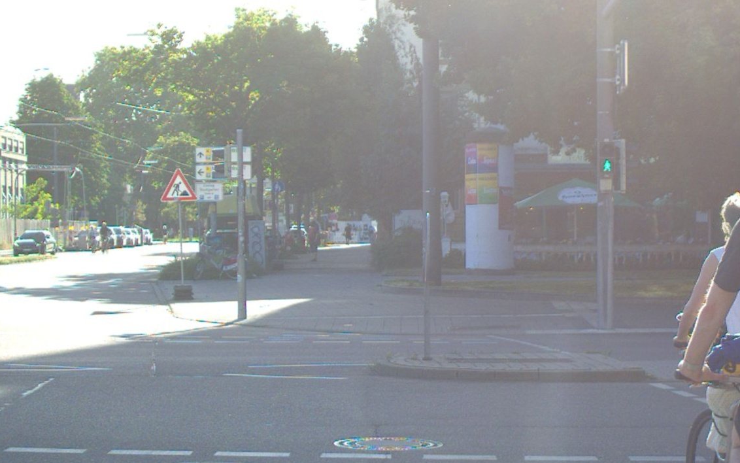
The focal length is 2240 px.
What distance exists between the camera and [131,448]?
49.9 ft

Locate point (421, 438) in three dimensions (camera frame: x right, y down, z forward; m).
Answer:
(0.38, 1.50, 16.36)

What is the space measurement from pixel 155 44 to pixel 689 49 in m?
37.0

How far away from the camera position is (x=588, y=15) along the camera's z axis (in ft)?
140

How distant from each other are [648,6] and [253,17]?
33.0 m

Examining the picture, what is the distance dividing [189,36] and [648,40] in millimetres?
40368

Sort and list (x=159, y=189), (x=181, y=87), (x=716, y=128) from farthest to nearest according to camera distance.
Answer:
(x=181, y=87) > (x=159, y=189) > (x=716, y=128)

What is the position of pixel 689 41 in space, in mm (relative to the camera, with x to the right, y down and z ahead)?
(5865, -3453, 41071)

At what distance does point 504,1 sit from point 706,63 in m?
4.84

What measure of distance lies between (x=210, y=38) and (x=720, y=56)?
3592 cm

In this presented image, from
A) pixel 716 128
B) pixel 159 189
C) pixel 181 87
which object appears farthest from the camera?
pixel 181 87

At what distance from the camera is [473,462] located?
14812 mm

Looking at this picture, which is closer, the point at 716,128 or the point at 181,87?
the point at 716,128

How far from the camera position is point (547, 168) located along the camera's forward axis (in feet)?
255

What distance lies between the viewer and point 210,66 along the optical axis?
73261mm

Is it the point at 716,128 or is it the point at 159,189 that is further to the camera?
the point at 159,189

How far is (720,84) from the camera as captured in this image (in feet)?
137

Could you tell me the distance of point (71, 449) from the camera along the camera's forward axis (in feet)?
49.6

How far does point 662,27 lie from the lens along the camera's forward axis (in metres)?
41.9

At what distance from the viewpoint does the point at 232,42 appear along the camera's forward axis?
73411mm

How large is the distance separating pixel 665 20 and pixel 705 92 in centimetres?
152

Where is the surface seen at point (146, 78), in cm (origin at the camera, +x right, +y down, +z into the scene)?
(-756, -515, 7598)
